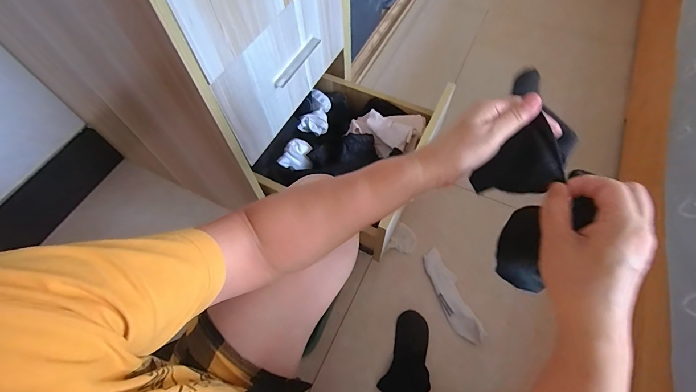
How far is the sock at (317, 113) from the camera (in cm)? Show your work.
Edges: (319, 90), (305, 132)
Real size: about 10.8 cm
Size in the image = sqrt((319 - 305)^2 + (132 - 90)^2) = 44 px
Focal length: about 320 px
Depth = focal length * real size / size in the image = 320 * 10.8 / 44 = 78.5 cm
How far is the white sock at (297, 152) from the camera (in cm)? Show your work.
Edges: (276, 161), (311, 161)
Real size: about 7.3 cm
Size in the image = 311 - 276 = 35 px
Depth = focal length * real size / size in the image = 320 * 7.3 / 35 = 66.7 cm
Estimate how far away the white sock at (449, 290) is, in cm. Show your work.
Edges: (426, 253), (476, 344)
Real size: about 23.8 cm
Size in the image = sqrt((476 - 426)^2 + (344 - 253)^2) = 104 px
Depth = focal length * real size / size in the image = 320 * 23.8 / 104 = 73.2 cm
